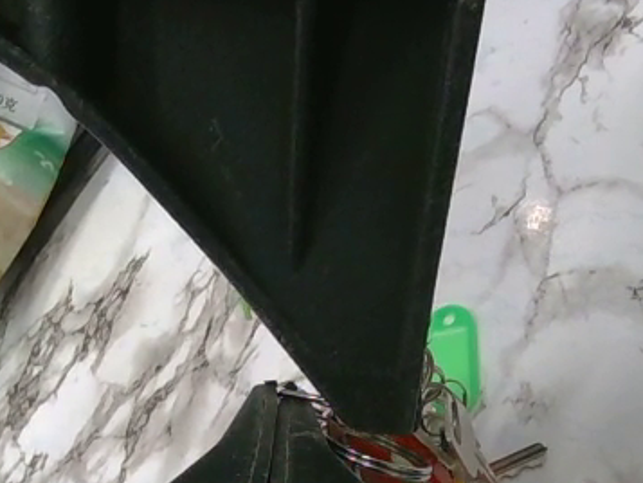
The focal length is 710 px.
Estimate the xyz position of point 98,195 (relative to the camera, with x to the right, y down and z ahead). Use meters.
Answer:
(-0.143, -0.029, 0.456)

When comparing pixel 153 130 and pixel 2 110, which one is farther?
pixel 2 110

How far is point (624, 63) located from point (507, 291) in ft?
0.392

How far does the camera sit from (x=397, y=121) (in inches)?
4.38

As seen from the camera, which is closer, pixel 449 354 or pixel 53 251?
pixel 449 354

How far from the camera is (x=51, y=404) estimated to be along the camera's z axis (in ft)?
1.234

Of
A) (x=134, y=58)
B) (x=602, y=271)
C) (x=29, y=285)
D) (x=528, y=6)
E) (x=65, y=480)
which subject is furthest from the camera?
(x=29, y=285)

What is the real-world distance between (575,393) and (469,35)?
0.189m

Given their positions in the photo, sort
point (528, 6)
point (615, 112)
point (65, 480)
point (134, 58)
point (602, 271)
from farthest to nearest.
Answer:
point (528, 6)
point (65, 480)
point (615, 112)
point (602, 271)
point (134, 58)

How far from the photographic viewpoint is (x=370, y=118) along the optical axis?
11.2cm

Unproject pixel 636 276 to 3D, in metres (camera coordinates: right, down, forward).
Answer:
(0.119, 0.013, 0.266)

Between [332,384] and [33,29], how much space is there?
7.4cm

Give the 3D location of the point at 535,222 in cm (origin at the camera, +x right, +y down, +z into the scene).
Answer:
(9.0, -0.8, 29.9)

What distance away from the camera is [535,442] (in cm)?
25.0

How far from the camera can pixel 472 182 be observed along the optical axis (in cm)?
32.5

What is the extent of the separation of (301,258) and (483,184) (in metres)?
0.218

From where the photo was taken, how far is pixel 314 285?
0.394 feet

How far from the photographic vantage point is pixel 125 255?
41.3cm

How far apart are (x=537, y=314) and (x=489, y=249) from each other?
39 millimetres

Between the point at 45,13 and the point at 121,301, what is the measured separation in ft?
1.004

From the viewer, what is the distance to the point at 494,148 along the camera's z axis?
13.01 inches

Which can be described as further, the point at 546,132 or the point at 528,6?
the point at 528,6

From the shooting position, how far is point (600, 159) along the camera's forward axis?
0.989 ft
